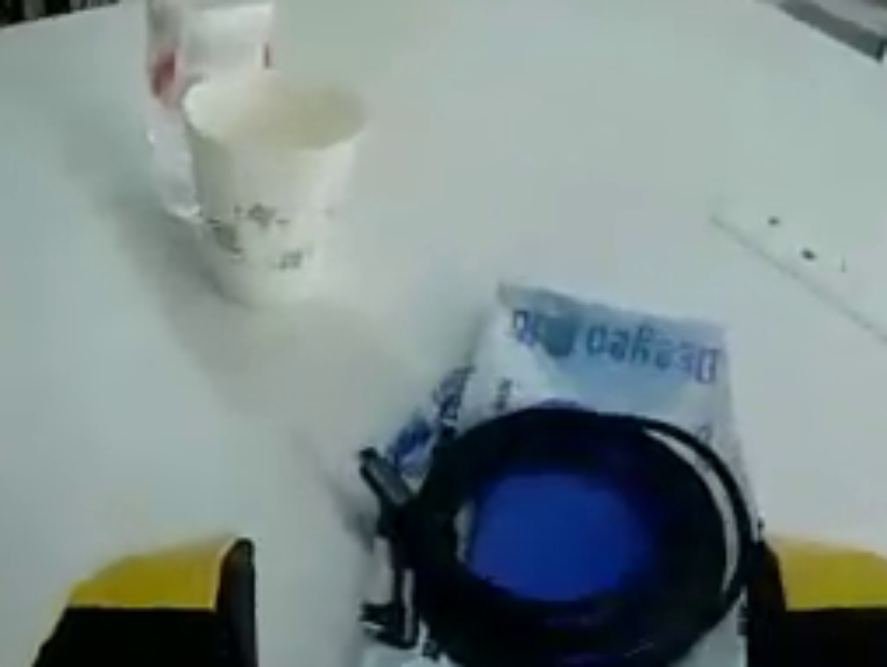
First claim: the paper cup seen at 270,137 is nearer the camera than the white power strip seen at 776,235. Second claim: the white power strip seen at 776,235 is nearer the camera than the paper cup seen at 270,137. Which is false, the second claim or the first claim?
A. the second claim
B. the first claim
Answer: A
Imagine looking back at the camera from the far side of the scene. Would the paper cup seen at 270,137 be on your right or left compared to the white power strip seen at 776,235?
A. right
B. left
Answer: A
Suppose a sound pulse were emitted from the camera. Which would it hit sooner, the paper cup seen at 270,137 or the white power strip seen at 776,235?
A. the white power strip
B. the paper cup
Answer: B
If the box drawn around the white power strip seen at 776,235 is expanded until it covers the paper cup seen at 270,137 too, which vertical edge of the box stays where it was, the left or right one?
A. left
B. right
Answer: B
